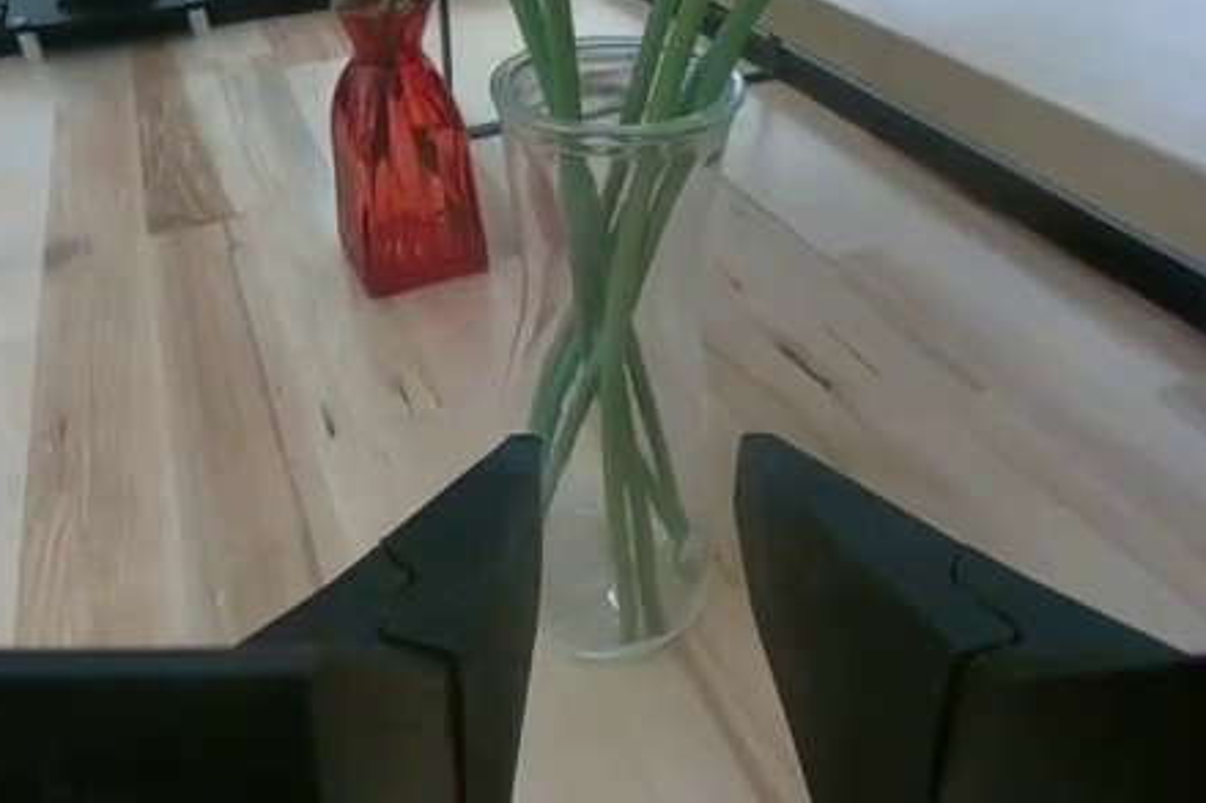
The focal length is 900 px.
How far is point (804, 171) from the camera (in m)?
0.441
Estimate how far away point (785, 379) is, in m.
0.314
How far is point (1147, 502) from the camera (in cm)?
26.6
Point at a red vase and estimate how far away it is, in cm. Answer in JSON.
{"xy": [404, 171], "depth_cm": 34.2}
